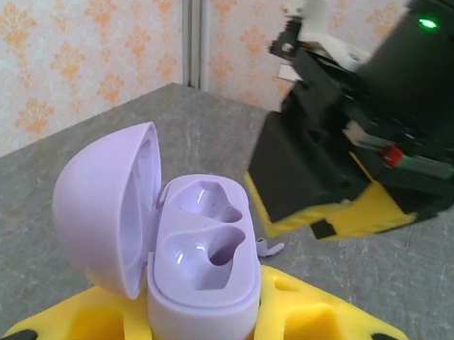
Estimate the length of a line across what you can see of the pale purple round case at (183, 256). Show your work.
True span ~ 4.5 cm
Edges: (90, 144), (251, 337)
Span in pixels = sqrt((251 - 90)**2 + (337 - 144)**2) = 251 px
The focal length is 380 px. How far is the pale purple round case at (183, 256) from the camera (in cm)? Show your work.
Depth = focal length * true span / span in pixels = 380 * 4.5 / 251 = 6.8 cm
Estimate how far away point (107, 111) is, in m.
0.631
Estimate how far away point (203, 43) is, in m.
0.733
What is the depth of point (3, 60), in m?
0.469
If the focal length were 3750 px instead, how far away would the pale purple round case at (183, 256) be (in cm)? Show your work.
Depth = focal length * true span / span in pixels = 3750 * 4.5 / 251 = 67.2 cm
